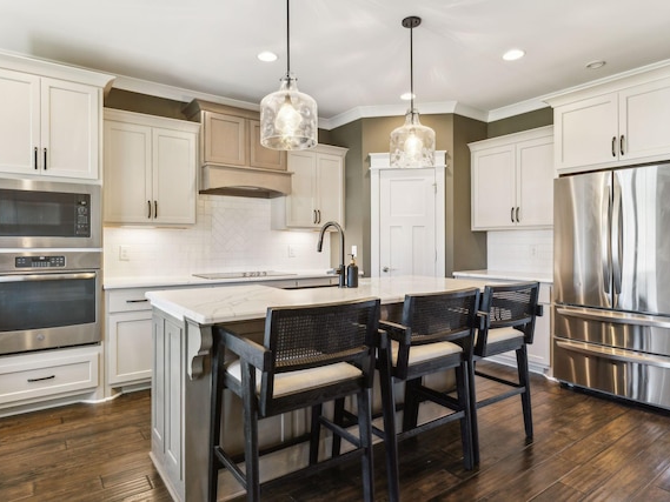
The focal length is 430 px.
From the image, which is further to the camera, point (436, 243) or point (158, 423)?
point (436, 243)

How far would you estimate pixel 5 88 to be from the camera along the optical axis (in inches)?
113

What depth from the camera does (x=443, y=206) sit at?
182 inches

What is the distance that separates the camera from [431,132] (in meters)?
2.96

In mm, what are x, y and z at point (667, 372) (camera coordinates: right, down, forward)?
(2341, 855, 3037)

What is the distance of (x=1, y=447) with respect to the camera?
250 centimetres

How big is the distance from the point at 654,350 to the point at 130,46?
14.7 feet

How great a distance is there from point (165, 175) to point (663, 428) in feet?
13.8

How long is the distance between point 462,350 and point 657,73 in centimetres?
265

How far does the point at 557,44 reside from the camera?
127 inches

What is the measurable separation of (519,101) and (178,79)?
11.3ft

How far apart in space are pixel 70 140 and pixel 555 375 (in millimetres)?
4303

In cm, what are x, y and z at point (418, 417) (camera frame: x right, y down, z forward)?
(53, 105, 269)

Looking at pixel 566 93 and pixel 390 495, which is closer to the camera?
pixel 390 495

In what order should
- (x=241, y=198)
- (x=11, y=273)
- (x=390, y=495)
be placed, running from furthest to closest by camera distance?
(x=241, y=198) → (x=11, y=273) → (x=390, y=495)

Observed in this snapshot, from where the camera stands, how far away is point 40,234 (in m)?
2.98

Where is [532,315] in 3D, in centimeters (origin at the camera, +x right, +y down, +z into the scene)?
(121, 40, 263)

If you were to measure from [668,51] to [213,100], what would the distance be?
3928mm

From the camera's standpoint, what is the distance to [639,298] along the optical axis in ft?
10.3

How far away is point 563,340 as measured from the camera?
11.8ft

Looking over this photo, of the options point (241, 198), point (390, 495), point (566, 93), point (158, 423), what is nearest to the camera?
point (390, 495)

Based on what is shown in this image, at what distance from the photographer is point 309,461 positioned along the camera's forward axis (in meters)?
2.18
